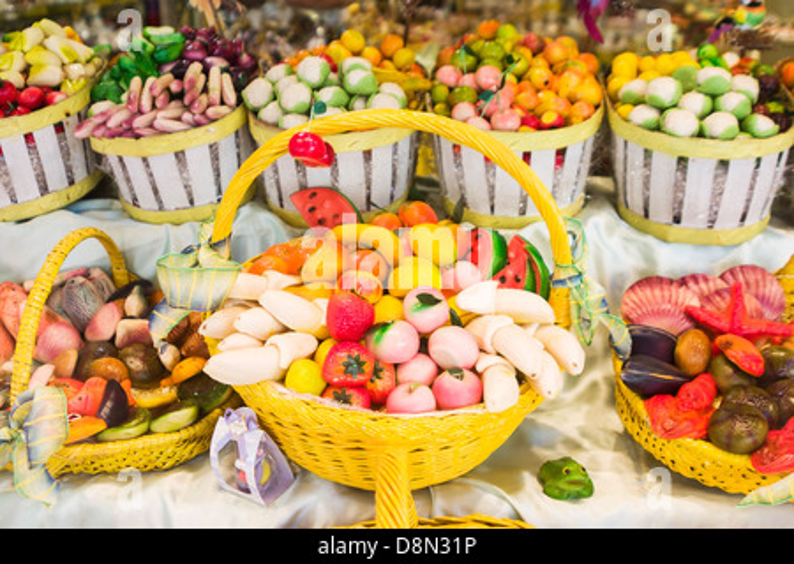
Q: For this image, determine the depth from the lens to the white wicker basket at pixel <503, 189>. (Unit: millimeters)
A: Roughly 920 mm from the viewpoint.
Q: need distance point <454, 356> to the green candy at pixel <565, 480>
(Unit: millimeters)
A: About 141 mm, straight-line.
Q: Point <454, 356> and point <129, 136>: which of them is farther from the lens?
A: Farther: point <129, 136>
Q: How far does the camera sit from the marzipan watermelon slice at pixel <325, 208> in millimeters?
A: The camera is 856 mm from the marzipan watermelon slice at pixel <325, 208>.
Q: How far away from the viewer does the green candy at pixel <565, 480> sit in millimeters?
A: The green candy at pixel <565, 480> sits about 787 mm away.
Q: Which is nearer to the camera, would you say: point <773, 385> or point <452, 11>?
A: The closer one is point <773, 385>.
